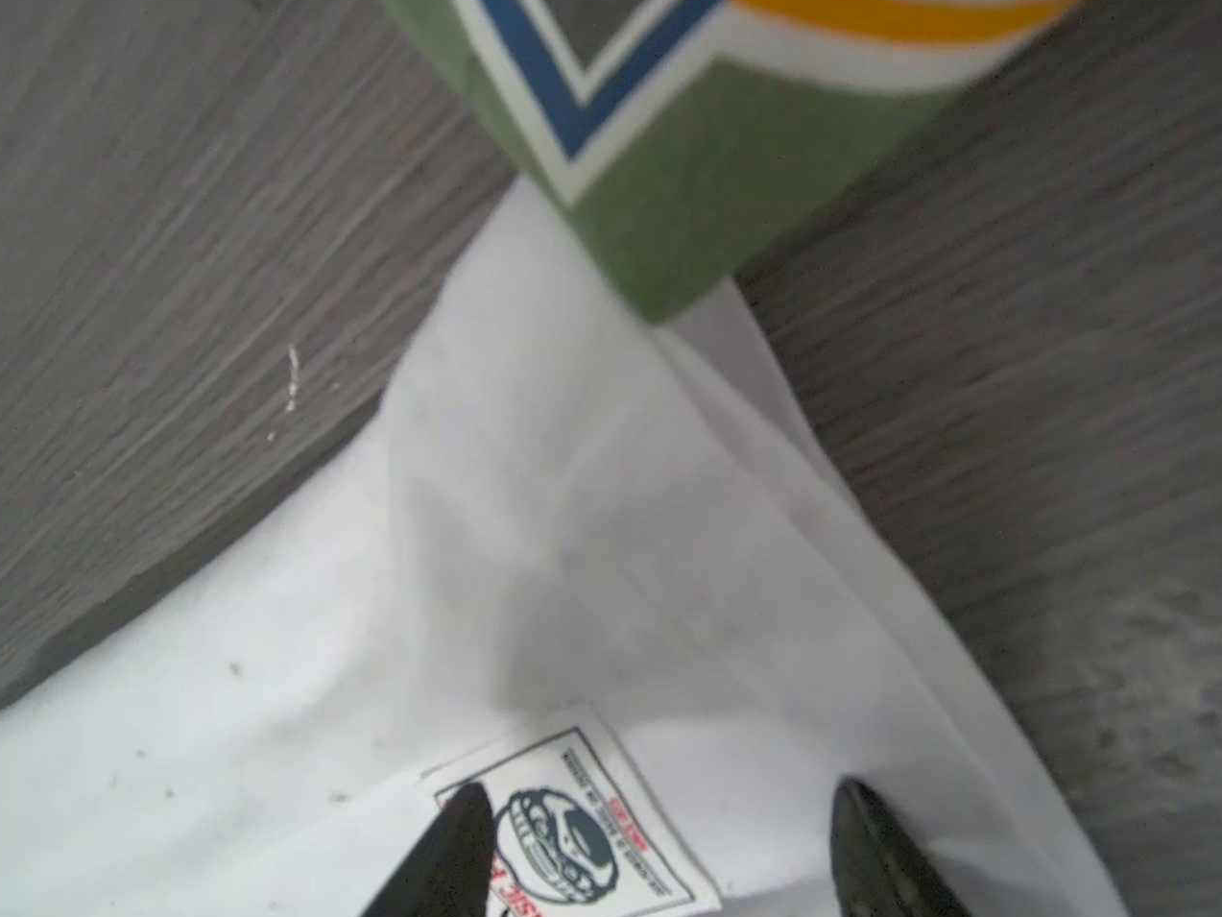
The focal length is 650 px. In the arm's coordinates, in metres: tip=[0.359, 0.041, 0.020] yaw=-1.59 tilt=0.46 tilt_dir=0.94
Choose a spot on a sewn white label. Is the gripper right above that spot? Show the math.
Sewn white label: pixel (596, 877)
Where the gripper would land: (698, 795)
Offset right in the image ≈ -0.018 m
Offset up in the image ≈ -0.018 m
Image right, in the arm's axes = (cos(yaw), sin(yaw)) = (cos(-1.59), sin(-1.59)) = (-0.019, -1.000)
Image up, in the arm's axes = (-sin(yaw), cos(yaw)) = (1.000, -0.019)
Move = offset right × image right + offset up × image up = -0.018 × (-0.019, -1.000) + (-0.018) × (1.000, -0.019) = (-0.018, 0.018) m
Goal = tip + move = (0.359, 0.041) + (-0.018, 0.018) = (0.341, 0.059) m
Distance to move = √((-0.018)² + 0.018²) = 0.025 m
Lined up (within 0.02 m)? 0.025 ≥ 0.02, so no
